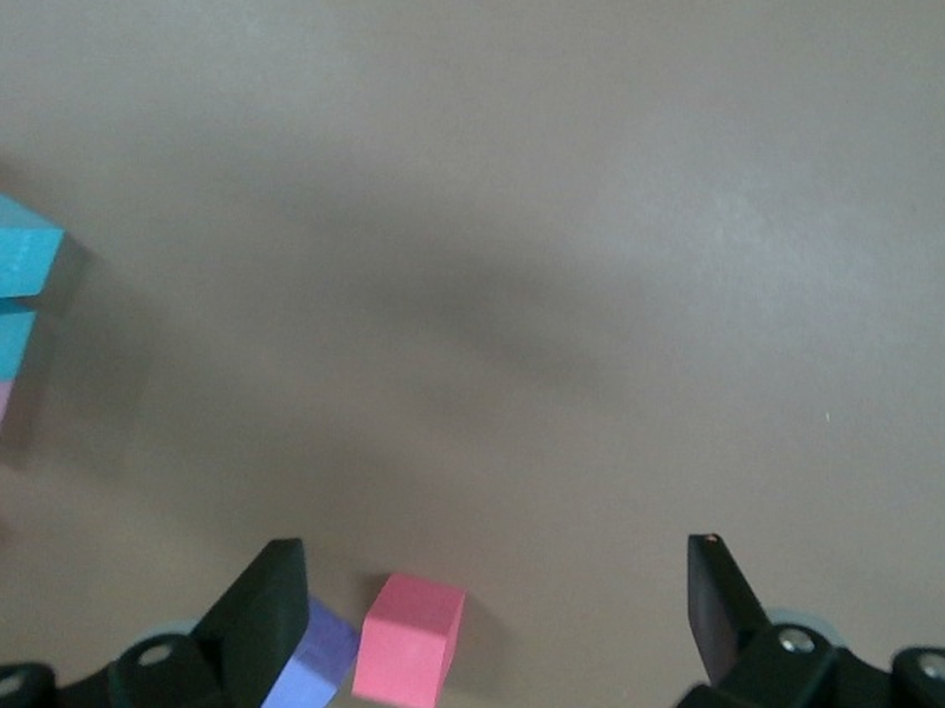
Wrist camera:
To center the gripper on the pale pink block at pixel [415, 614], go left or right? left
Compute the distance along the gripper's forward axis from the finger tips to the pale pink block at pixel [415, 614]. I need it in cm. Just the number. 27.3
